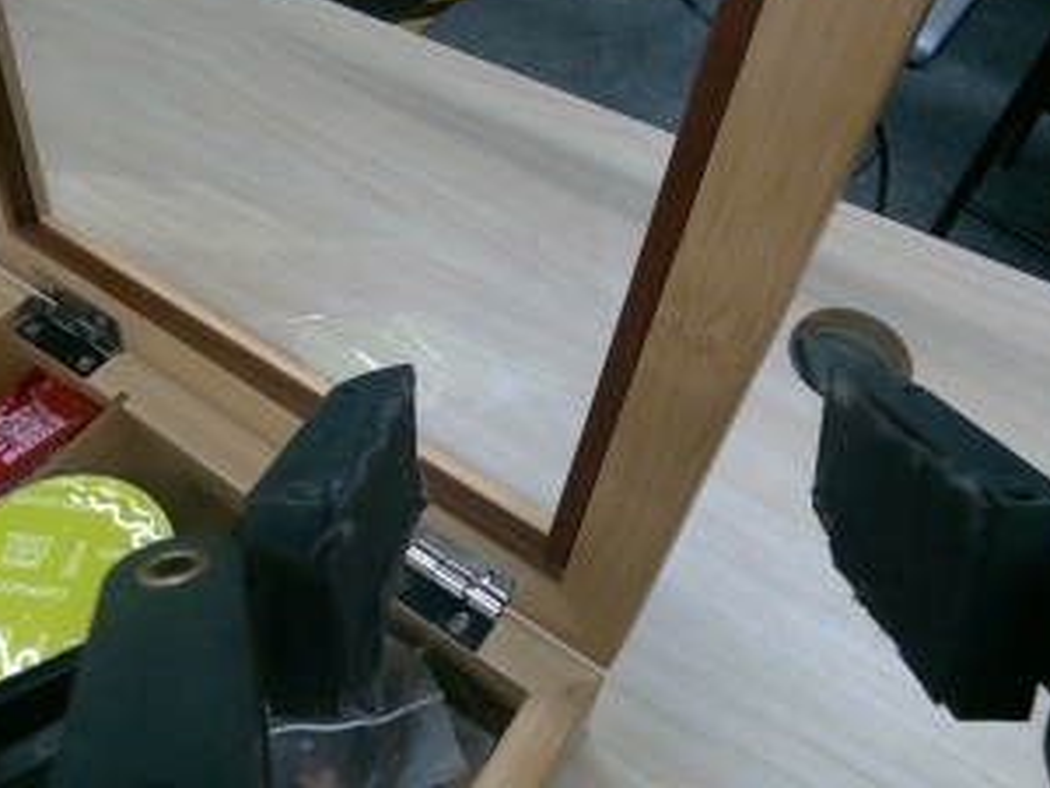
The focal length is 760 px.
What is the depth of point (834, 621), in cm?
25.3
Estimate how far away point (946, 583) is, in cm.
7.2
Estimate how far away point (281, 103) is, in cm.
39.5
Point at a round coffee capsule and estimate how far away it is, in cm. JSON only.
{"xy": [36, 551], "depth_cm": 18.4}
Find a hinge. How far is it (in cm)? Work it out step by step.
Location: (71, 330)
Opposite edges: (52, 356), (85, 307)
Span in the image = √((85 − 52)² + (356 − 307)²) = 59 px
True span ≈ 1.7 cm
Distance from the camera = focal length × true span ÷ span in the image = 760 × 1.7 ÷ 59 = 21.9 cm
